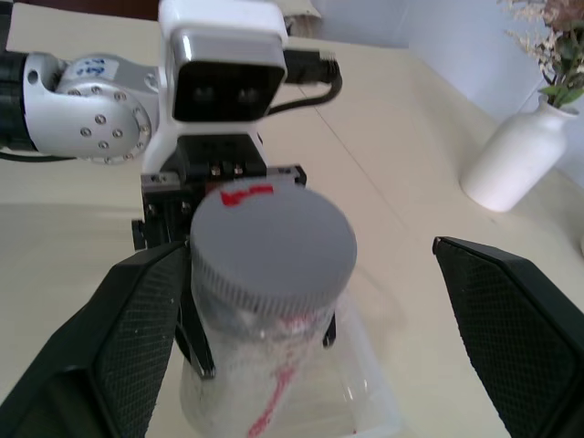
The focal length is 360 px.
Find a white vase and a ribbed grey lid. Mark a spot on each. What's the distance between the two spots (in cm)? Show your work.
White vase: at (527, 143), depth ~ 43.0 cm
Ribbed grey lid: at (275, 246), depth ~ 9.7 cm
Offset in the image plane ~ 30.4 cm
Depth offset = 43.0 - 9.7 = 33.3 cm
Distance = sqrt(offset in the image plane**2 + depth offset**2) = sqrt(30.4**2 + 33.3**2) = 45.1 cm
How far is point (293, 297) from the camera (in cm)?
8.7
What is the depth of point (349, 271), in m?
0.097
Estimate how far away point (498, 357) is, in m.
0.074
